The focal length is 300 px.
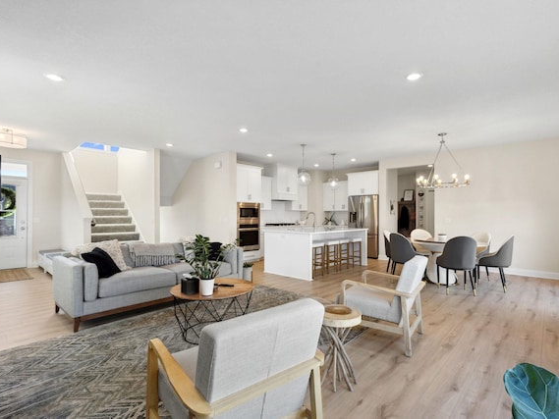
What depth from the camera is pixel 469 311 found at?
146 inches

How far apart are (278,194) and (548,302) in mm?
5973

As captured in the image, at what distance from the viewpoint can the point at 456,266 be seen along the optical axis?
4.50 metres

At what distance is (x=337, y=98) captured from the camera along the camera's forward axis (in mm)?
3562

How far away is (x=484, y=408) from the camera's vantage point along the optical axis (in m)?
1.88

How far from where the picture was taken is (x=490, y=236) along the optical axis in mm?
5617

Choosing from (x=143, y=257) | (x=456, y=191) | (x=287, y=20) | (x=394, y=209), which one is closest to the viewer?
(x=287, y=20)

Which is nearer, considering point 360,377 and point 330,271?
point 360,377

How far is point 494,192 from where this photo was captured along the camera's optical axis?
5.98 m

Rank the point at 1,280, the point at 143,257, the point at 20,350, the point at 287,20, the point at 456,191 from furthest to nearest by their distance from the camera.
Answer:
the point at 456,191 > the point at 1,280 > the point at 143,257 > the point at 20,350 > the point at 287,20

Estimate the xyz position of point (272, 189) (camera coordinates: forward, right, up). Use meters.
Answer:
(8.40, -0.19, 0.56)

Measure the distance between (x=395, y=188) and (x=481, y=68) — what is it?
547 cm

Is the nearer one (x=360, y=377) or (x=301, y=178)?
(x=360, y=377)

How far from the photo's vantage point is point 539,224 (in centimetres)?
552

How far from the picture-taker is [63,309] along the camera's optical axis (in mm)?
3410

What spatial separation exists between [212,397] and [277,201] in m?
7.87

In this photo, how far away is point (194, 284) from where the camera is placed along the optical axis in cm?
297

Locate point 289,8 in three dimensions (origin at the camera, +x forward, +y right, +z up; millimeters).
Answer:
(1985, 67, 1349)

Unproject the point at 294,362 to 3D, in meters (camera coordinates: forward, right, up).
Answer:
(1.41, 0.07, -0.73)

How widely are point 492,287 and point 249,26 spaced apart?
5.35m

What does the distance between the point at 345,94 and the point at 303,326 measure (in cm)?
287

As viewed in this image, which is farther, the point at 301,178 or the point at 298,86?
the point at 301,178

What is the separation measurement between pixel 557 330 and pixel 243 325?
3740mm
